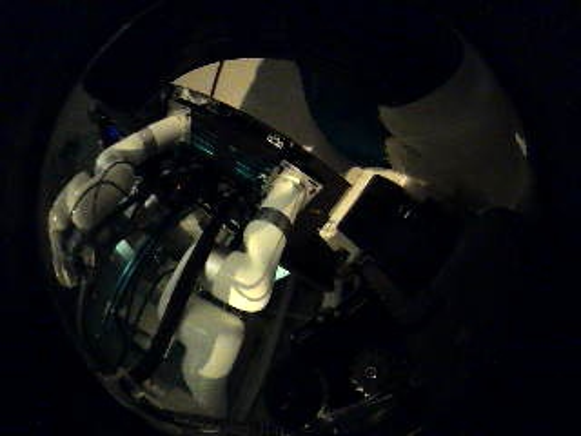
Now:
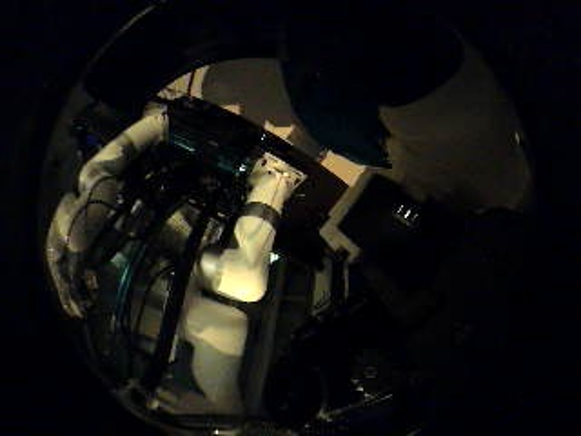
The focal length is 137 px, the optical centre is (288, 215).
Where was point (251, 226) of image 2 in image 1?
[262, 231]
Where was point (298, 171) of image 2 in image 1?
[314, 181]
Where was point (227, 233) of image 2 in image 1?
[238, 238]
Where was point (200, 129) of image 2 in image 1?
[222, 134]
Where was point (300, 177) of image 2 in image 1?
[316, 187]
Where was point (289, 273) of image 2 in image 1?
[296, 290]
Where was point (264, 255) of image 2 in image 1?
[271, 264]
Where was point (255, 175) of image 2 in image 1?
[271, 182]
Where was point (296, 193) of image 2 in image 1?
[311, 205]
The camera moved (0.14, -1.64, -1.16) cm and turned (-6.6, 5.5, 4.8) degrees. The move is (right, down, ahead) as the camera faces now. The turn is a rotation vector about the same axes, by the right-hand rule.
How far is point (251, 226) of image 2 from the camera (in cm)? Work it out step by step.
Match in image 1: (262, 231)
Lens distortion: small
With the camera's turn undone = (262, 231) rotated by (6.6, -5.5, -4.8) degrees = (249, 218)
Parallax in y = 218 - 226 = -8 px, too small to triangulate
Estimated depth ≈ 27.8 cm
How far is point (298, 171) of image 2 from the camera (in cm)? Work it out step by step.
Match in image 1: (314, 181)
Lens distortion: small
With the camera's turn undone = (314, 181) rotated by (6.6, -5.5, -4.8) degrees = (298, 163)
Parallax in y = 163 - 171 = -8 px, too small to triangulate
Estimated depth ≈ 37.0 cm
